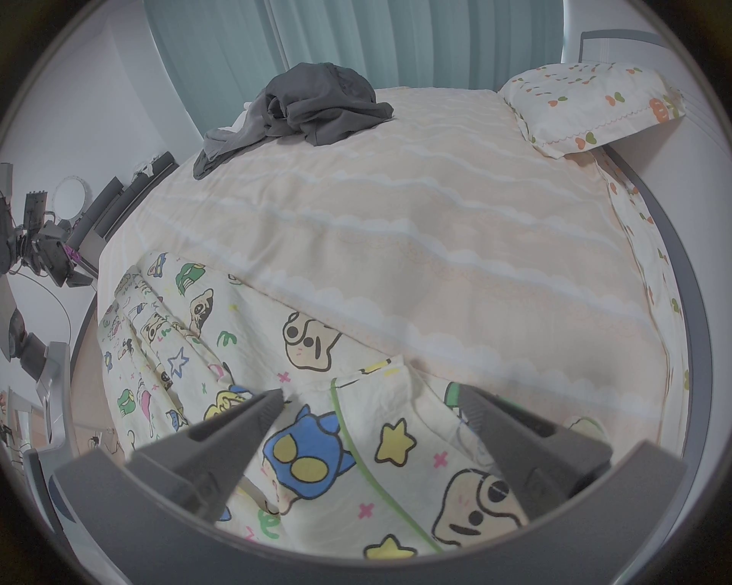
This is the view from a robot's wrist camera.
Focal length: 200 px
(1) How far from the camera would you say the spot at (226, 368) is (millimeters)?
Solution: 107
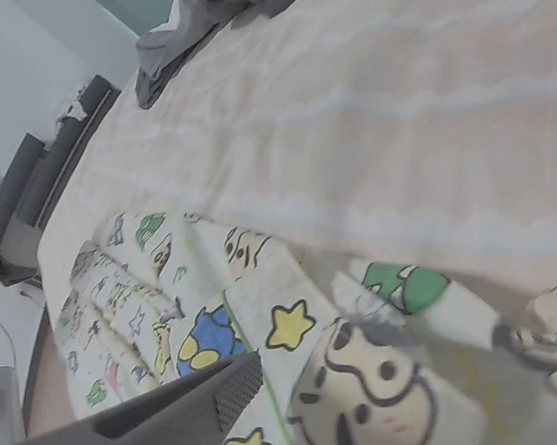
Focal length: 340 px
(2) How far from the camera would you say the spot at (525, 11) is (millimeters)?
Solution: 136
